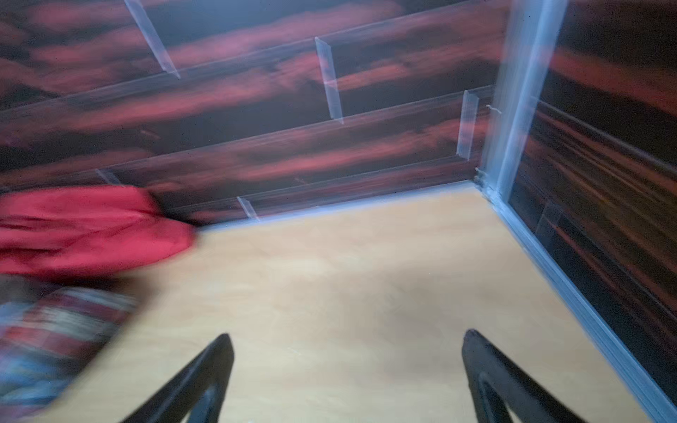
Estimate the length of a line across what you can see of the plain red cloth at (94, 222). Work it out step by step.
Actual size ≈ 14.4 cm
Endpoints: (93, 186), (97, 276)
Apparent size = √((97 - 93)² + (276 - 186)²) = 90 px
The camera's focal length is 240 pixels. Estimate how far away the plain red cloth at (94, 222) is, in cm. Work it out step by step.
Depth = focal length · actual size / apparent size = 240 · 14.4 / 90 = 38.4 cm
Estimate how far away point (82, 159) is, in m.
0.419
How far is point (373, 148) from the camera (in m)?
0.423
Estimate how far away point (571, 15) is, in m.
0.265
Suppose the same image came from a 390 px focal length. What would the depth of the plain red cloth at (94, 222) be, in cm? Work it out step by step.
Depth = focal length · actual size / apparent size = 390 · 14.4 / 90 = 62.4 cm
